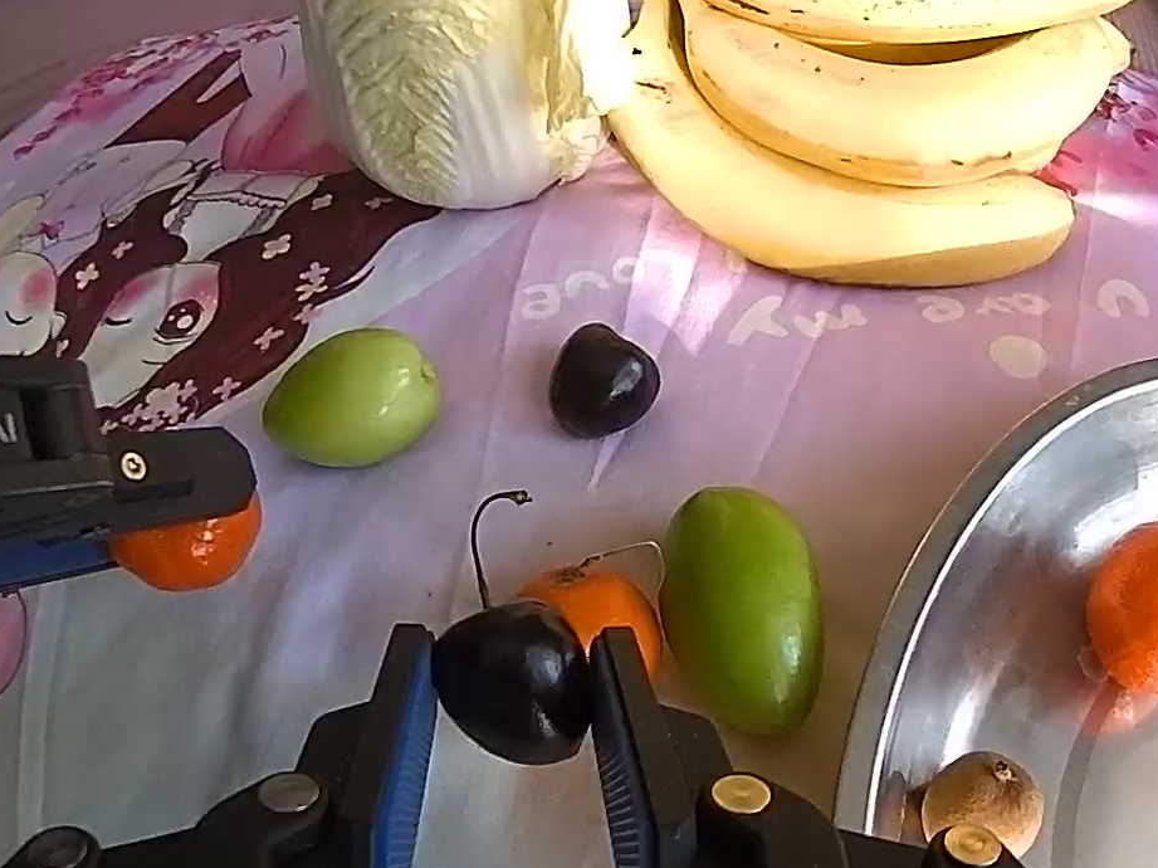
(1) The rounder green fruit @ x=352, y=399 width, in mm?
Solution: Roughly 49 mm.
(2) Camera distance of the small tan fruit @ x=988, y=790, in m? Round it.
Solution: Roughly 0.12 m.
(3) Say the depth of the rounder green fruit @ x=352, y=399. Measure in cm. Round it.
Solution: Roughly 21 cm.
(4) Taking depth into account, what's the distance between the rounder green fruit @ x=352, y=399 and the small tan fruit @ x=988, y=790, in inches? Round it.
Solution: Roughly 7 in.
